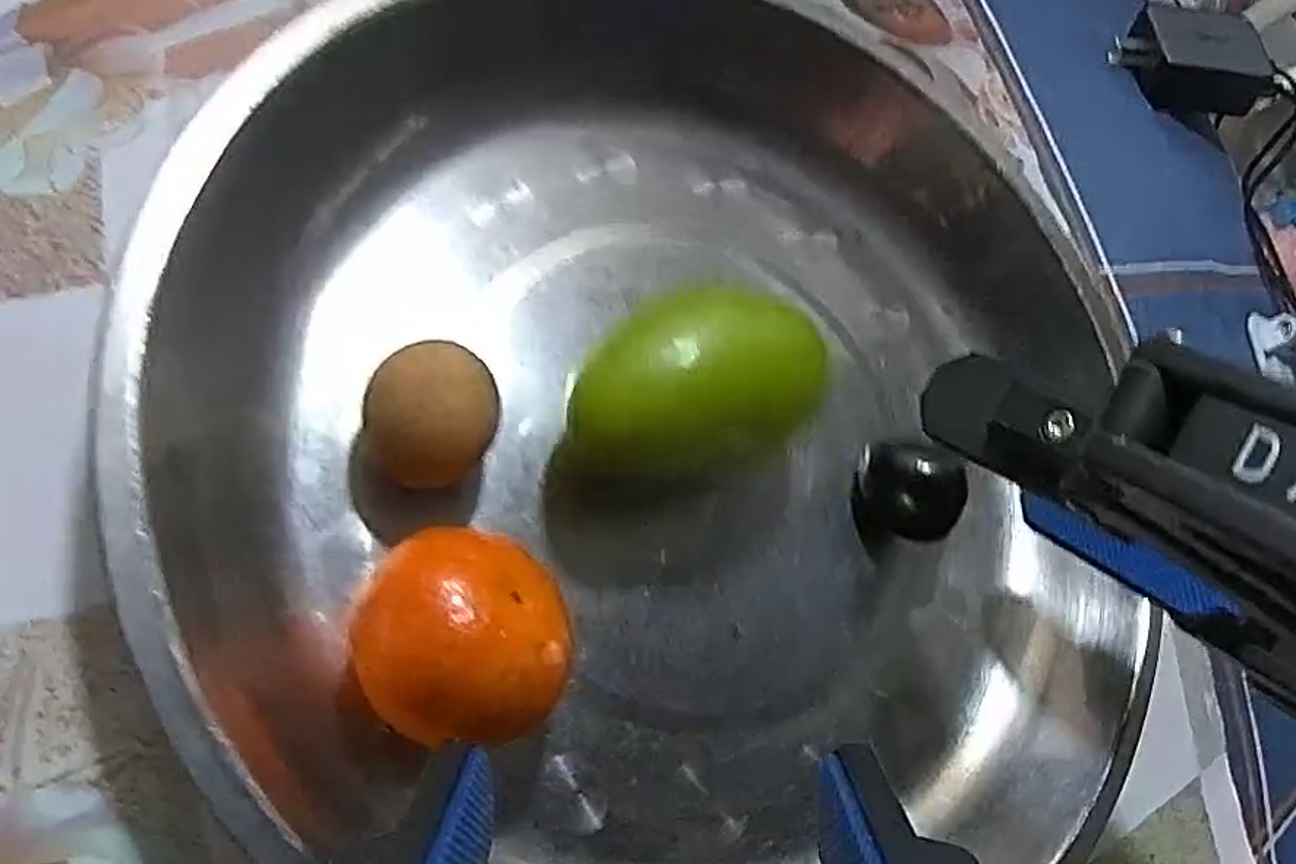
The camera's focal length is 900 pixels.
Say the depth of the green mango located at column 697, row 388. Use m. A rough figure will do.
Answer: 0.16 m.
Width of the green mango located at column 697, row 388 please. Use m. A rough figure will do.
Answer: 0.04 m.
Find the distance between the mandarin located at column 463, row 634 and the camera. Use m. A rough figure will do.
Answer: 0.13 m.
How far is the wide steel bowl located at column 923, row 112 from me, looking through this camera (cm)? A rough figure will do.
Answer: 21 cm.
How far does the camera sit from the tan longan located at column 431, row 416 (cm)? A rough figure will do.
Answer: 15 cm.
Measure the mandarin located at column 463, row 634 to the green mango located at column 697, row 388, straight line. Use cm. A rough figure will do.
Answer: 6 cm.
